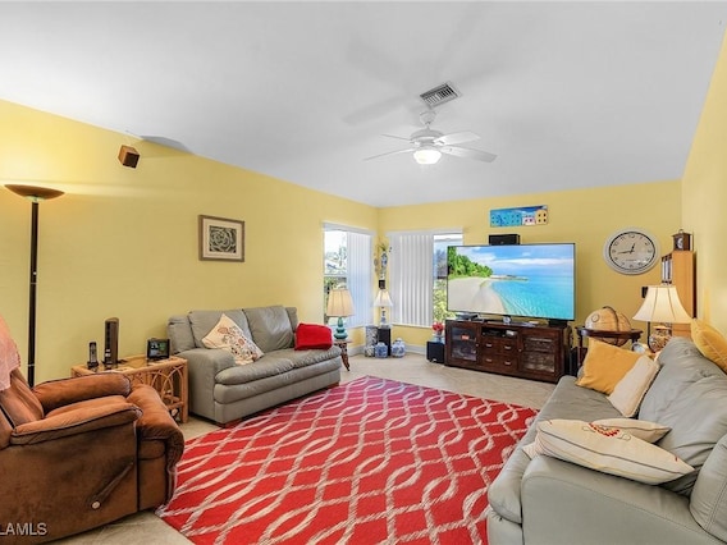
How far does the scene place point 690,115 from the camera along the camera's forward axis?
3243 millimetres

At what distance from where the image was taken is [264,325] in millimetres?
4172

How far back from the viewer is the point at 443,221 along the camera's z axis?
5.90 meters

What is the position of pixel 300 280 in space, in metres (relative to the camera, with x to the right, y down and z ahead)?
(-0.87, 0.11, 5.14)

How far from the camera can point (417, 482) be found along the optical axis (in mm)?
2351

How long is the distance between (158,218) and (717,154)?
4572 mm

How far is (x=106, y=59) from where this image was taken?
249 centimetres

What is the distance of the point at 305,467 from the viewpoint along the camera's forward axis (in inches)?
100

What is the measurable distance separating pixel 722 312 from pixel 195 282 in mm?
4371

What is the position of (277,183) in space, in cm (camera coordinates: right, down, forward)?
(-111, -114, 481)

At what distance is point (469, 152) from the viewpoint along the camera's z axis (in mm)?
3156

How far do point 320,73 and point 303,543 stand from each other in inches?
116

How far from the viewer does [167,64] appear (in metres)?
2.58

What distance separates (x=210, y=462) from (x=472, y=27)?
3.36 meters

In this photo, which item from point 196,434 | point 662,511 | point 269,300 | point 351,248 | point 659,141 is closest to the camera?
point 662,511

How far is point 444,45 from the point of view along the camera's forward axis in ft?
8.10

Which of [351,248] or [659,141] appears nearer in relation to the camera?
[659,141]

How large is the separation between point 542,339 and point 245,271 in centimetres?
373

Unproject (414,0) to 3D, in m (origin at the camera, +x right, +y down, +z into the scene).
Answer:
(0.29, -1.56, 2.13)

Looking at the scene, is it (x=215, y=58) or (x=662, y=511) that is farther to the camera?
(x=215, y=58)

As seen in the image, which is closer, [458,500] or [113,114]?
[458,500]

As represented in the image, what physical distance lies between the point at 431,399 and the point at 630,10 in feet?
11.4

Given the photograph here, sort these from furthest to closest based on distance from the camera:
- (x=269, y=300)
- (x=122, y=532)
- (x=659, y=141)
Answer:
(x=269, y=300), (x=659, y=141), (x=122, y=532)
